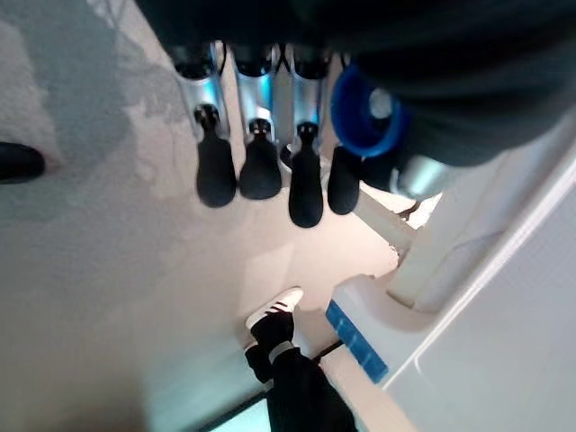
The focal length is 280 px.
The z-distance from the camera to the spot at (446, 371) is 32.3 centimeters.
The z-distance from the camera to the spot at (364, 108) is 8.7 centimeters.
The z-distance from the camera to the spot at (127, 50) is 45.1 centimeters.
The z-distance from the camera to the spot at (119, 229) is 63.0 centimeters.
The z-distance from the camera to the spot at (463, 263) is 31.6 centimeters.
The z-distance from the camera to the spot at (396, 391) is 38.1 centimeters.
